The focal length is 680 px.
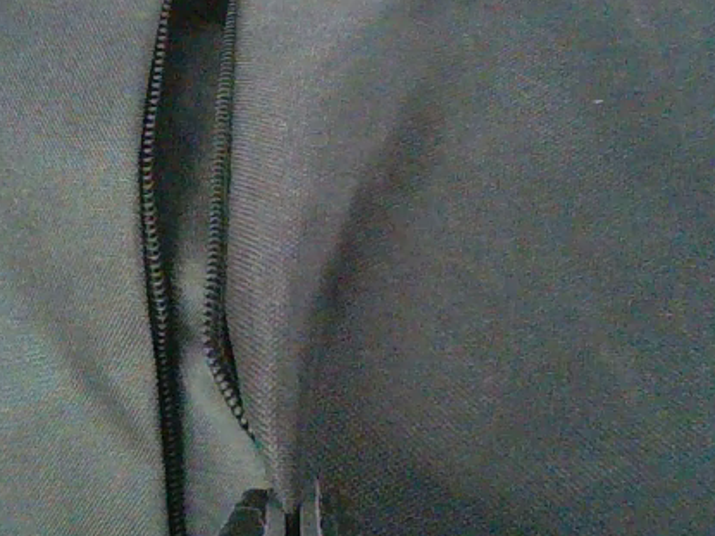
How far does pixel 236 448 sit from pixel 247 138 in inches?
2.50

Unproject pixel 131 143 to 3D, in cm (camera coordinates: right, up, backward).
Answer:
(-4.6, 2.6, -13.5)

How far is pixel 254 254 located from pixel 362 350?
0.028 meters

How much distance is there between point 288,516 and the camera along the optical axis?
85 mm

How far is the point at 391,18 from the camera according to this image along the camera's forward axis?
14.5 cm

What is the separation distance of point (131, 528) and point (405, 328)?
0.069 meters

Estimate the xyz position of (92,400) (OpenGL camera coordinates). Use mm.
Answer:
(-55, -28, -134)

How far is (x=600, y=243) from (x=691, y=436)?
4.2 cm

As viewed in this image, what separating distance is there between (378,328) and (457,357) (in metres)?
0.017

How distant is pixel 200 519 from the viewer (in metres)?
0.136

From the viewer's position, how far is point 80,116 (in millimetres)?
137

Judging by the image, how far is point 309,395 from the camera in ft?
0.415

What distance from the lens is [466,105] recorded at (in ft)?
0.494

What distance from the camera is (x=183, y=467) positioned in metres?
0.138

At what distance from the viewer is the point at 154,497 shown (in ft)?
0.430

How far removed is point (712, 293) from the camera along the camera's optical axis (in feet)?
0.490

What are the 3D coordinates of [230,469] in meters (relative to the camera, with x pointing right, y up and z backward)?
(-0.026, -0.042, -0.137)
